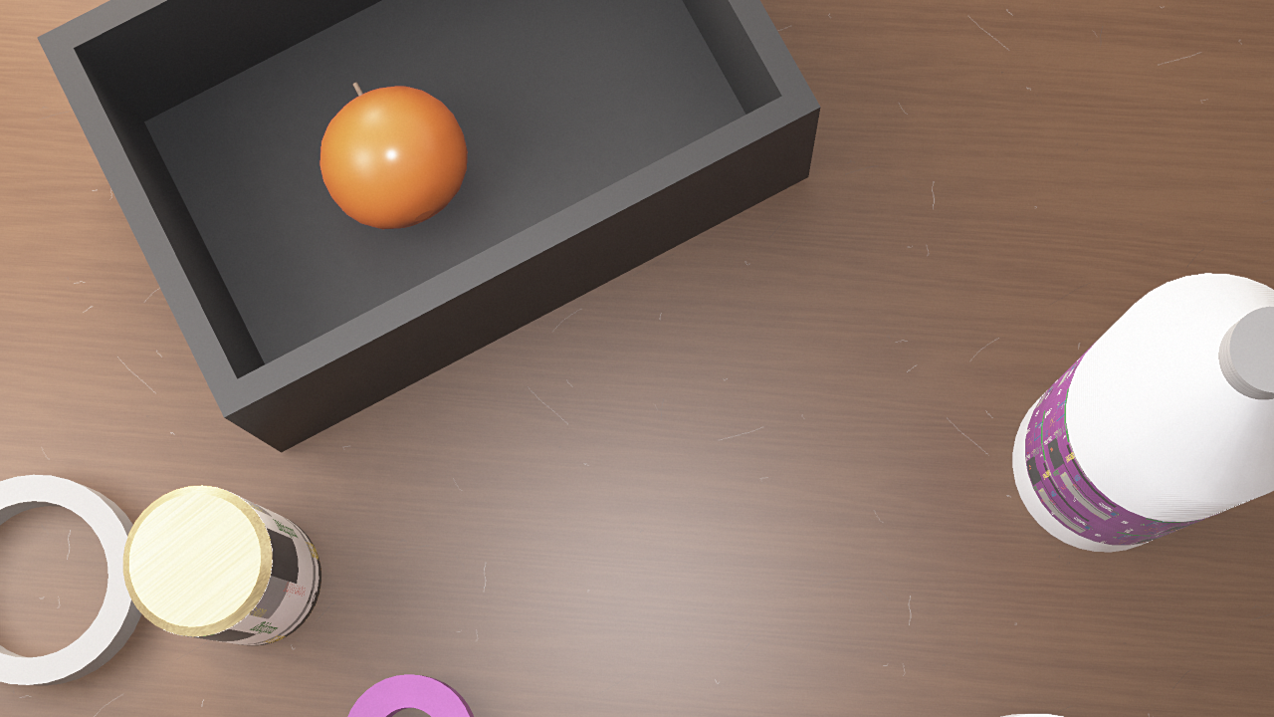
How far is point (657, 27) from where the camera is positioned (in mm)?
1041

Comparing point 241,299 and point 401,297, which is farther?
point 241,299

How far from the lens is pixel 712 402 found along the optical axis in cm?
100.9

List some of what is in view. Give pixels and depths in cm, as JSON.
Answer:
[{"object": "can", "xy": [220, 568], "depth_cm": 88.1}]

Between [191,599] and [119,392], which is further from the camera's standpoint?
[119,392]

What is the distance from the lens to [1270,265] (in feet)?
3.315

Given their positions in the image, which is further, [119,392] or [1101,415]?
[119,392]

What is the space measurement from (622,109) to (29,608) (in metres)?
0.389

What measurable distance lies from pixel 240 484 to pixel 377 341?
15.2 cm

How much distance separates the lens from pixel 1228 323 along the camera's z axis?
71.9 centimetres

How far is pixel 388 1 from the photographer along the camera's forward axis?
3.442 ft

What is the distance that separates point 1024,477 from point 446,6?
1.247 feet

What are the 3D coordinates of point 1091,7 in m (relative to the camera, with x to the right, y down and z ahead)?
(0.233, -0.180, 1.037)

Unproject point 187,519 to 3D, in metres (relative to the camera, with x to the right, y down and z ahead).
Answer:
(-0.197, 0.070, 0.885)

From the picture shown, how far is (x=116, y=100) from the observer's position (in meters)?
0.983

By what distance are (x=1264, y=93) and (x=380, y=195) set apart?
1.471 feet

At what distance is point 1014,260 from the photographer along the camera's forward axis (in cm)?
101.6

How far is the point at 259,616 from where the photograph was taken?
0.903 m
